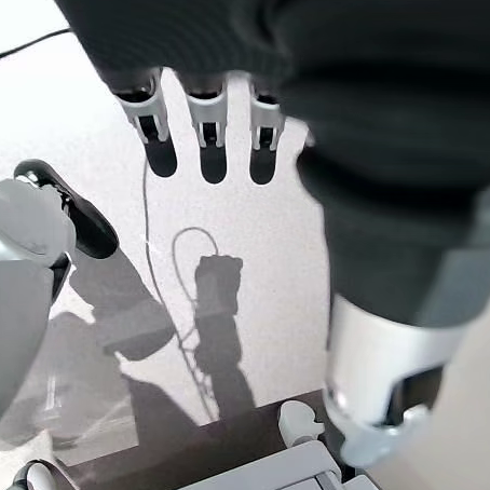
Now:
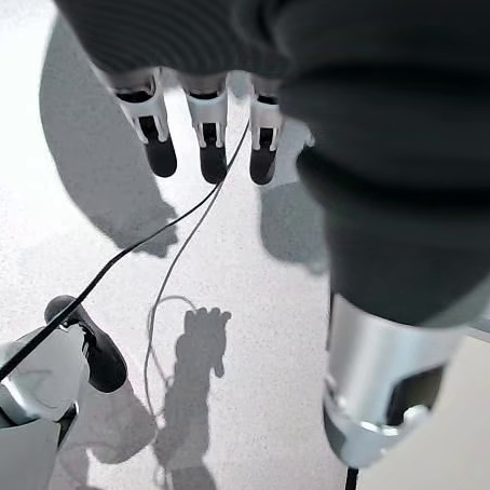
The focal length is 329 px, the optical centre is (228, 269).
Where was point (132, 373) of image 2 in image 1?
[127, 241]
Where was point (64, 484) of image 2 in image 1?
[91, 350]
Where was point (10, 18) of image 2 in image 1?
out of view
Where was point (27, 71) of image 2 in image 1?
out of view
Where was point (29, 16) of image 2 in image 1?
out of view
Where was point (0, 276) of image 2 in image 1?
out of view
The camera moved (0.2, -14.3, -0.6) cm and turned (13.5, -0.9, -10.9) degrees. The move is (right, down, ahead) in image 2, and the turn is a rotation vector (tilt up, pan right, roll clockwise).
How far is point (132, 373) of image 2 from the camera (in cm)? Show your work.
Same point in image 1: (127, 241)
Lens distortion: small
Without the rotation = (127, 241) rotated by (-13.5, 0.9, 10.9) degrees = (132, 300)
Shift in y = 300 - 373 = -73 px
Pixels from centre = 300 - 269 = 31 px
Depth = (focal length × move down - pixels from centre × move ahead) / shift = (329 × (-14.3) - 31 × (-0.6)) / (-73) = (-4704.7 - (-18.6)) / (-73) = -4686.1 / (-73) = 64.2 cm
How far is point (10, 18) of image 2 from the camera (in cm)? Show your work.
Same point in image 1: out of view, so can't triangulate
Depth ≈ 56.2 cm
